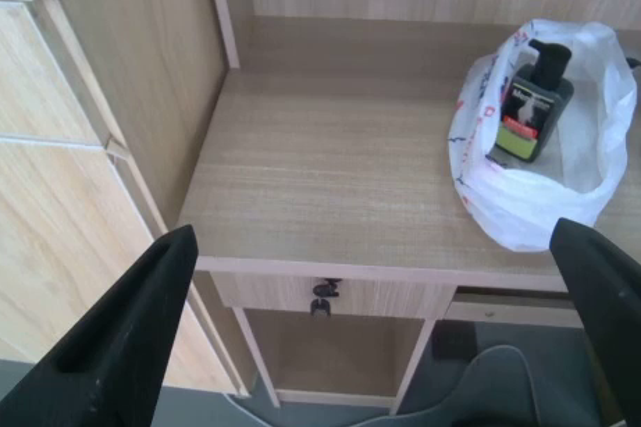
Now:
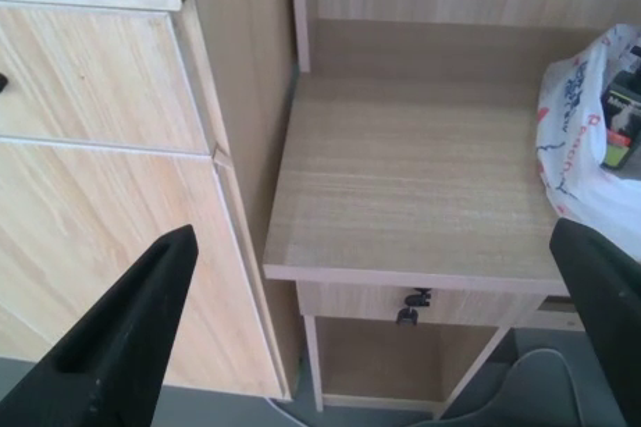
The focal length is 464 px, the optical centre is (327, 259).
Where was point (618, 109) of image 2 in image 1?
[521, 101]
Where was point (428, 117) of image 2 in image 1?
[351, 111]
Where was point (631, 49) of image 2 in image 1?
[530, 42]
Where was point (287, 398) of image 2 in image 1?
[243, 394]
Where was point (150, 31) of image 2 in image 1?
[12, 21]
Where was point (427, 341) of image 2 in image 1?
[383, 337]
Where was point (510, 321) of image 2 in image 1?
[431, 313]
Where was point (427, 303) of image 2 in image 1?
[336, 294]
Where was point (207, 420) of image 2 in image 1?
[165, 416]
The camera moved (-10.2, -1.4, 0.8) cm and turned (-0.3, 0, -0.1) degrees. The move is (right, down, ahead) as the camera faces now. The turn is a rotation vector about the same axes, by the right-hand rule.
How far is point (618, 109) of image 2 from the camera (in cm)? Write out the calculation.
In image 1: (521, 101)
Lens distortion: small
Without the rotation = (521, 101) rotated by (0.3, 0, 0.1) degrees = (522, 99)
Parallax in x = 522 − 618 = -96 px
Pixels from centre = 522 − 327 = 195 px
Depth = (focal length × move right − pixels from centre × move ahead) ÷ parallax = (464 × (-10.2) − 195 × 0.8) ÷ (-96) = (-4732.8 − 156) ÷ (-96) = -4888.8 ÷ (-96) = 50.9 cm
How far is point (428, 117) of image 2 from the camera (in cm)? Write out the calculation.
In image 1: (351, 111)
Lens distortion: small
Without the rotation = (351, 111) rotated by (0.3, 0, 0.1) degrees = (351, 108)
Parallax in x = 351 − 428 = -77 px
Pixels from centre = 351 − 327 = 24 px
Depth = (focal length × move right − pixels from centre × move ahead) ÷ parallax = (464 × (-10.2) − 24 × 0.8) ÷ (-77) = (-4732.8 − 19.2) ÷ (-77) = -4752 ÷ (-77) = 61.7 cm
